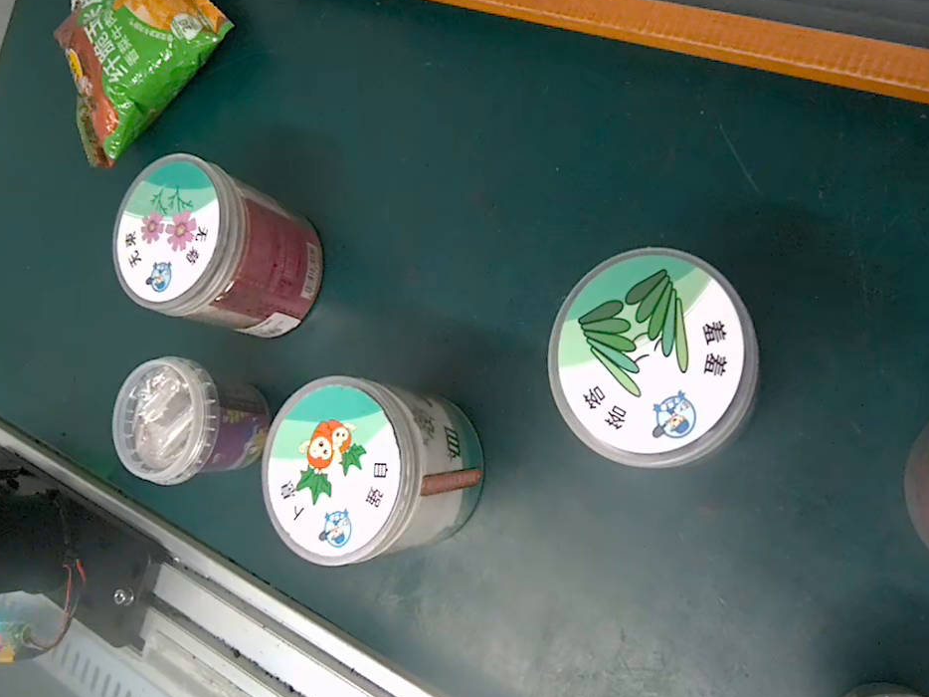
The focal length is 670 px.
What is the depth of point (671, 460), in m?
0.266
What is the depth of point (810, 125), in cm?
34.3
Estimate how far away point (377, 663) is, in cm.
39.2
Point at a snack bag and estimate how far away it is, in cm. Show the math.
Location: (142, 36)
Endpoints: (86, 2), (183, 85)
Span in the image = sqrt((183 - 86)**2 + (85 - 2)**2) = 128 px
True span ~ 9.7 cm
Distance = focal length * true span / span in the image = 670 * 9.7 / 128 = 50.8 cm
